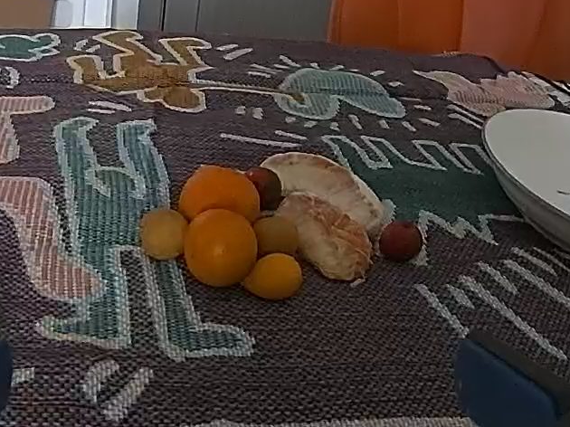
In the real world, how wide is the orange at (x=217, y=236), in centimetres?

around 3.5 centimetres

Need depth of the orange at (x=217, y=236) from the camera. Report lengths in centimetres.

around 32.4 centimetres

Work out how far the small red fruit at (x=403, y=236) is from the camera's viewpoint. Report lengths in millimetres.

around 371 millimetres

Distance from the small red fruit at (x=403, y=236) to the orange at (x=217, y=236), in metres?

around 0.113 metres

